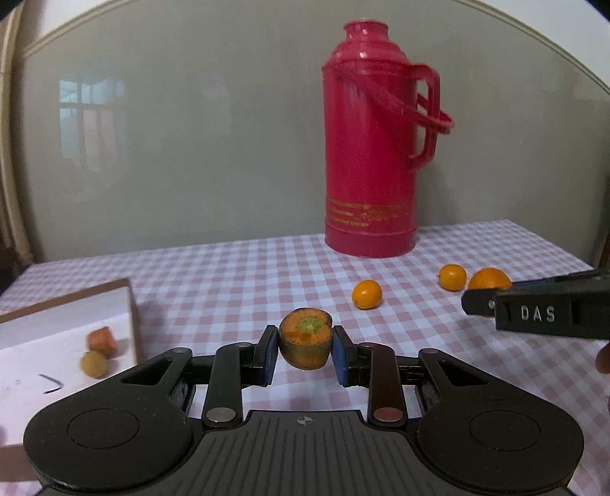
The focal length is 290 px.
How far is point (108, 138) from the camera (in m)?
0.421
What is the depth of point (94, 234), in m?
0.494
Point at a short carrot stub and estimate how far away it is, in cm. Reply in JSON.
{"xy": [305, 338], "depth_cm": 13.9}
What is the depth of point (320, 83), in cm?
43.5
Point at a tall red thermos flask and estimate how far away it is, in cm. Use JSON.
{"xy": [376, 153], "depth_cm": 35.8}
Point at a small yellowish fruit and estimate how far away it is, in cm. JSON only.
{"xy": [93, 363], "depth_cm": 19.2}
